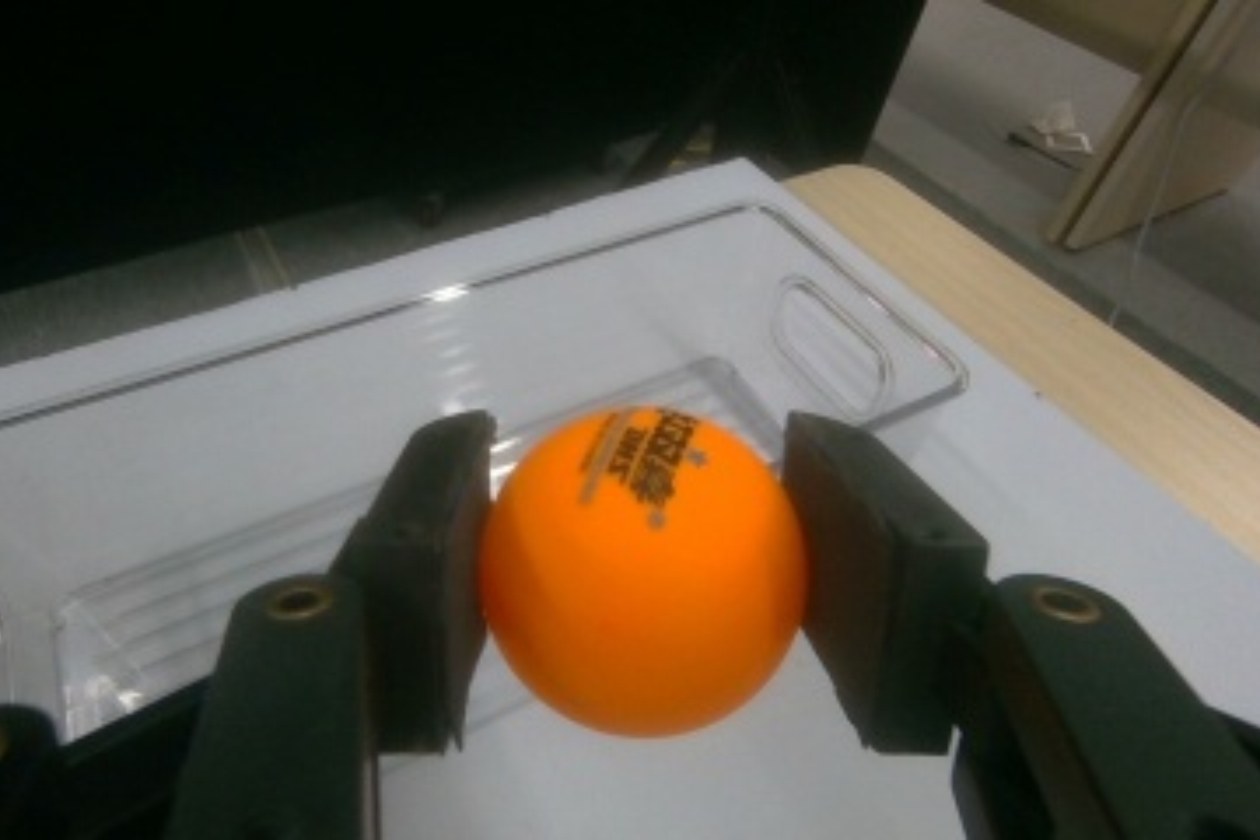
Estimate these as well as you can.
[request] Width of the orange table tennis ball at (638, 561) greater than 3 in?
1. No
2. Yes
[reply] 1. No
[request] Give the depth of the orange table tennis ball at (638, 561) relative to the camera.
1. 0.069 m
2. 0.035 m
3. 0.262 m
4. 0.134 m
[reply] 1. 0.069 m
